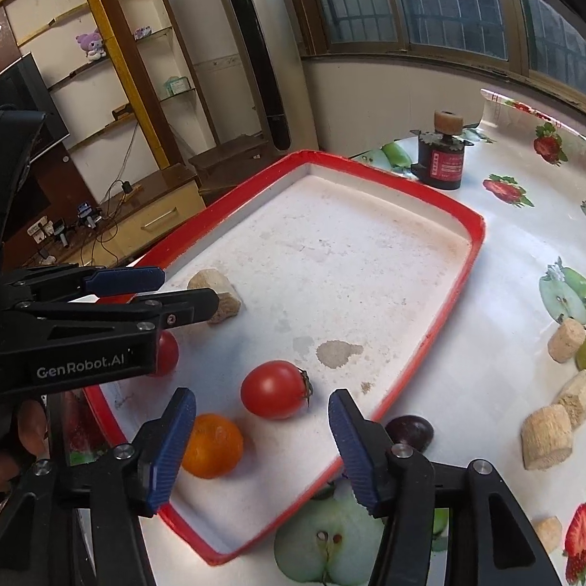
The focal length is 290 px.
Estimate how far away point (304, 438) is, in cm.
15.1
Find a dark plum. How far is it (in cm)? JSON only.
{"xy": [410, 432], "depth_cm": 12.0}
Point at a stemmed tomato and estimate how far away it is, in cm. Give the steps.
Position in the image: (275, 389)
Opposite edges: (244, 406), (307, 375)
Size in the image = sqrt((307 - 244)^2 + (406 - 375)^2) = 70 px
True size ≈ 3.7 cm
Distance from the camera = focal length * true size / size in the image = 290 * 3.7 / 70 = 15.3 cm
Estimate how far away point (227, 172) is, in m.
1.13
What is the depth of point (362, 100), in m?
1.31
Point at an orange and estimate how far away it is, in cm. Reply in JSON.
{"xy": [212, 446], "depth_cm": 12.9}
